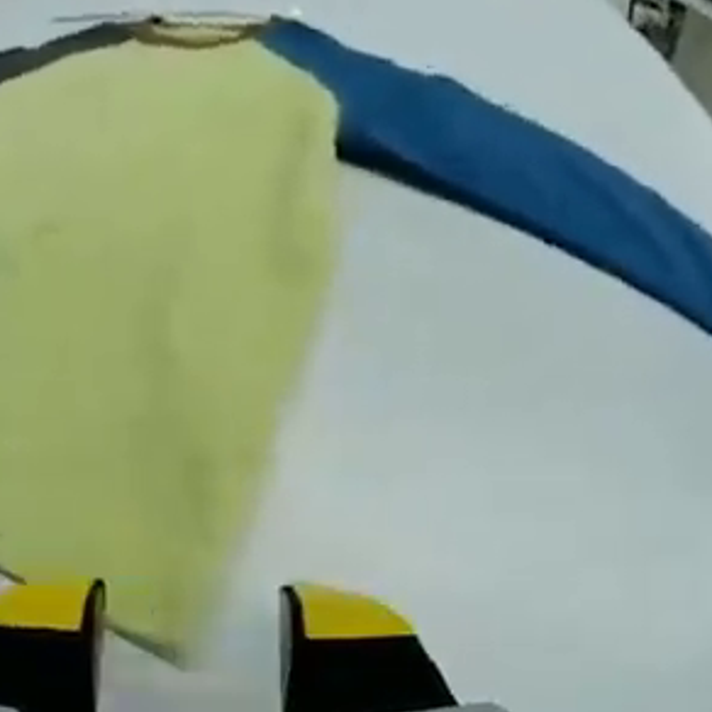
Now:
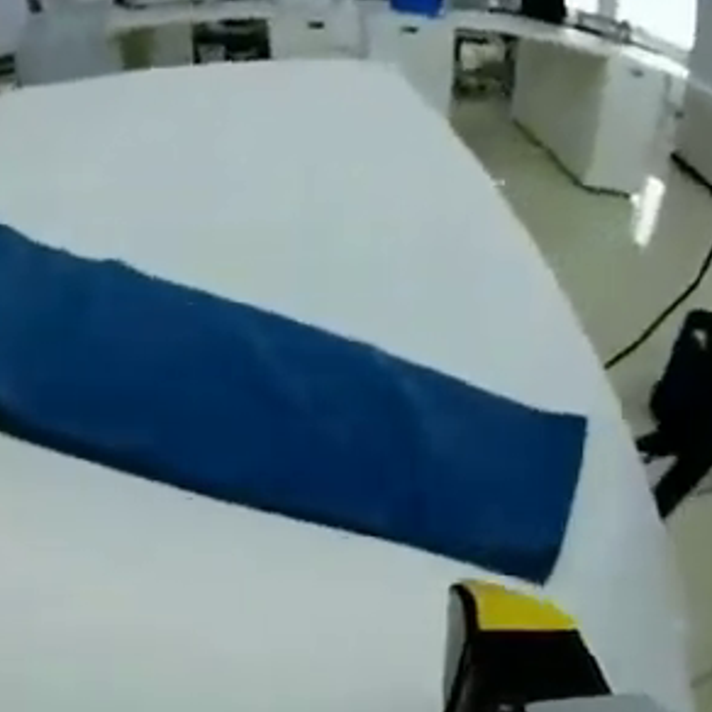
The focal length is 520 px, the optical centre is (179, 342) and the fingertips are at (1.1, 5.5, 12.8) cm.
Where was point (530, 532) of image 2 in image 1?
out of view
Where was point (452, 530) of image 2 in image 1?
out of view
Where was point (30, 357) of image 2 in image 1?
[408, 131]
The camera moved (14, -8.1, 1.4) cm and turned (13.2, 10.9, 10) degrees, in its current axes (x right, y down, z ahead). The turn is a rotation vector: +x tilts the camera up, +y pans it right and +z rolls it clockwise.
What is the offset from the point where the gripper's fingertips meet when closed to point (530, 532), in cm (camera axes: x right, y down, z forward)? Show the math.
Match in image 1: out of view, so can't triangulate
Depth ≈ 16.1 cm
Right of the camera ≈ 13.8 cm
Down from the camera ≈ 7.5 cm
From the fingertips = (right, down, depth) - fingertips = (13.8, 7.5, 16.1) - (1.1, 5.5, 12.8) = (12.7, 2.0, 3.3) cm
Between the fingers? no
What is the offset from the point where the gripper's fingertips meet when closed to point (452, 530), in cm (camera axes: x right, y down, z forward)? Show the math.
Match in image 1: out of view, so can't triangulate
Depth ≈ 17.1 cm
Right of the camera ≈ 10.5 cm
Down from the camera ≈ 7.2 cm
From the fingertips = (right, down, depth) - fingertips = (10.5, 7.2, 17.1) - (1.1, 5.5, 12.8) = (9.4, 1.7, 4.3) cm
Between the fingers? no
